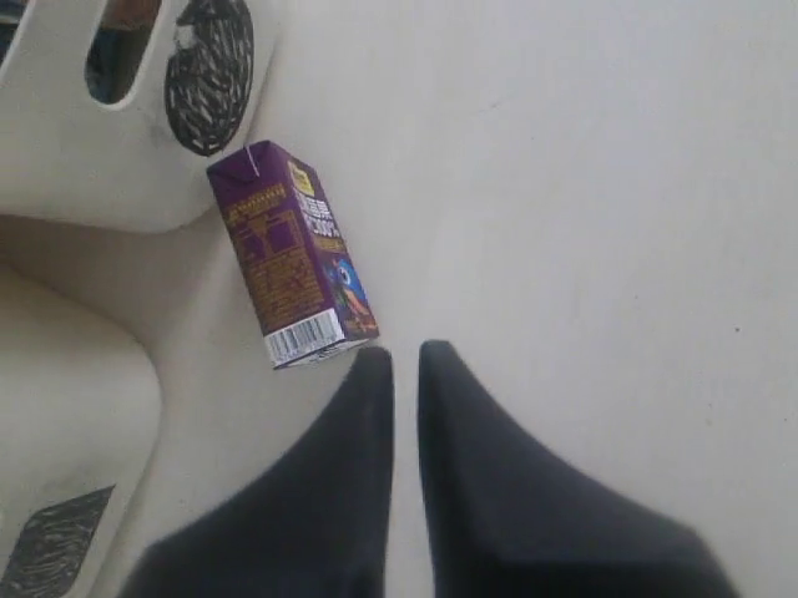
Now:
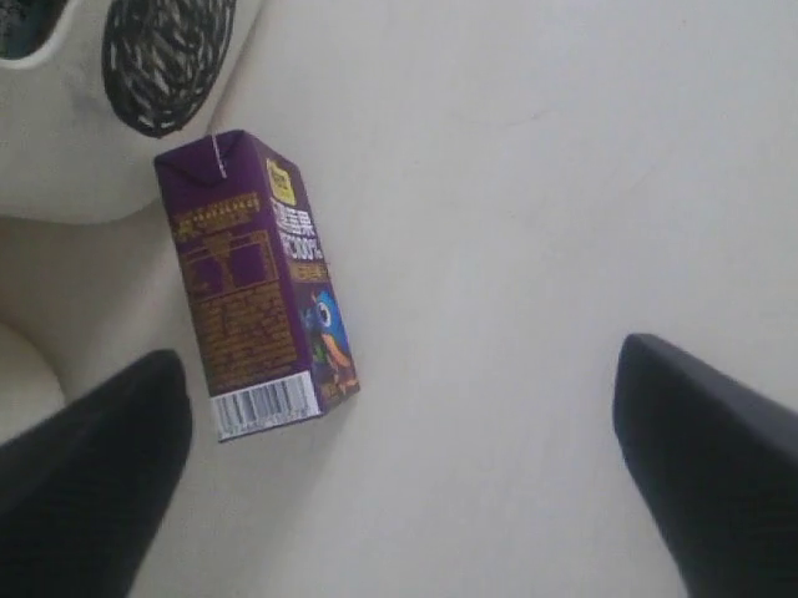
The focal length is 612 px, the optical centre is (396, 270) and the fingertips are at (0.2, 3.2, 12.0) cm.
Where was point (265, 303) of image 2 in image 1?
[297, 262]
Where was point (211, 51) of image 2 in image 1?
[239, 89]
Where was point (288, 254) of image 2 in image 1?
[311, 229]
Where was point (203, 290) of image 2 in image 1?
[251, 259]
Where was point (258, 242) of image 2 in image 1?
[287, 219]
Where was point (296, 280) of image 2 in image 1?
[318, 248]
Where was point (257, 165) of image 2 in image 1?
[281, 164]
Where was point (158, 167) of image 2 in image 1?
[210, 175]
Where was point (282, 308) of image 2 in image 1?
[309, 265]
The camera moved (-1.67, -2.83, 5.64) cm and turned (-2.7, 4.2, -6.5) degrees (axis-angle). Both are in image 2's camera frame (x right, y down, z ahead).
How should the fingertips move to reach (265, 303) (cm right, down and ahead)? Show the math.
Match in image 1: (297, 262)
Lens distortion: small
Without the rotation = (297, 262) rotated by (2.7, -4.2, 6.5) degrees = (253, 219)
Disparity in y = 219 - 303 = -84 px
Pixels from centre = 219 - 270 = -51 px
Depth = (focal length × move down - pixels from centre × move ahead) / disparity = (612 × (-2.83) - (-51) × 5.64) / (-84) = (-1731.96 - (-287.64)) / (-84) = -1444.32 / (-84) = 17.2 cm
Right of the camera = (x - centre x) × depth / focal length = (265 - 396) × 17.2 / 612 = -3.7 cm
Down from the camera = (y - centre y) × depth / focal length = (303 - 270) × 17.2 / 612 = 0.9 cm
From the fingertips = (right, down, depth) - fingertips = (-3.7, 0.9, 17.2) - (0.2, 3.2, 12.0) = (-3.9, -2.3, 5.2) cm
Is that point where the fingertips would close? no
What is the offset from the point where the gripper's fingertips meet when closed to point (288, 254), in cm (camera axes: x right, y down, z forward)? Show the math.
Match in image 1: (311, 229)
Lens distortion: small
Without the rotation = (311, 229) rotated by (2.7, -4.2, 6.5) degrees = (271, 187)
Disparity in y = 187 - 254 = -67 px
Pixels from centre = 187 - 270 = -83 px
Depth = (focal length × move down - pixels from centre × move ahead) / disparity = (612 × (-2.83) - (-83) × 5.64) / (-67) = (-1731.96 - (-468.12)) / (-67) = -1263.84 / (-67) = 18.9 cm
Right of the camera = (x - centre x) × depth / focal length = (288 - 396) × 18.9 / 612 = -3.3 cm
Down from the camera = (y - centre y) × depth / focal length = (254 - 270) × 18.9 / 612 = -0.5 cm
From the fingertips = (right, down, depth) - fingertips = (-3.3, -0.5, 18.9) - (0.2, 3.2, 12.0) = (-3.5, -3.7, 6.9) cm
Is that point where the fingertips would close? no
